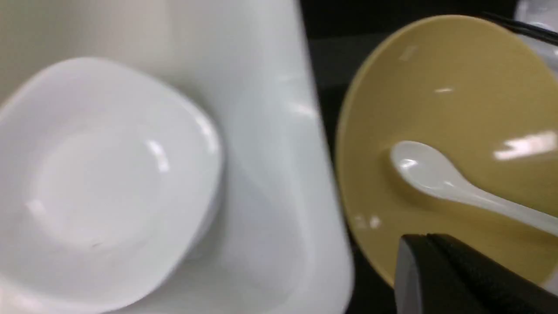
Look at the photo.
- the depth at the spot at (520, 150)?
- about 13.5 inches
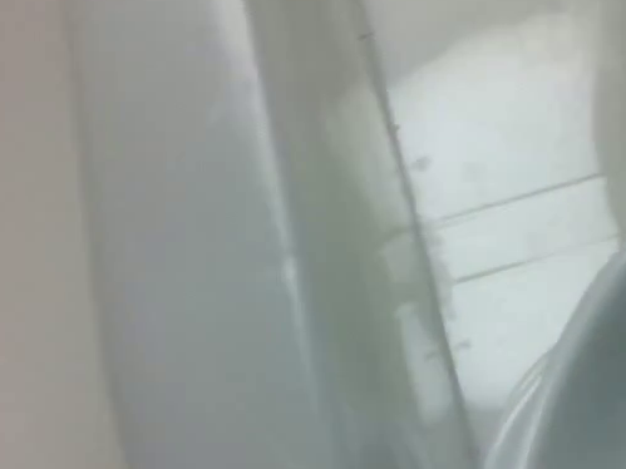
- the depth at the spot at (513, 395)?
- about 10.9 inches
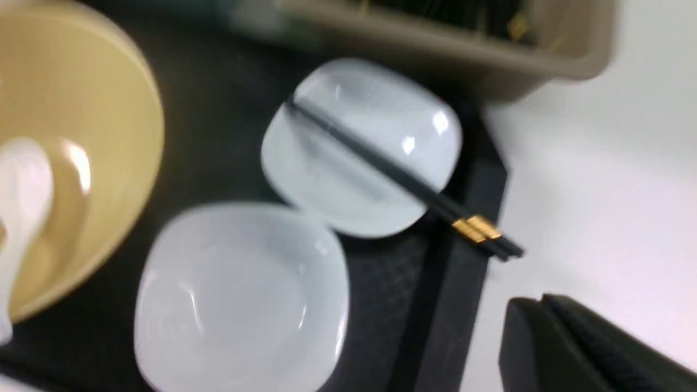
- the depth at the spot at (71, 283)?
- about 10.6 inches
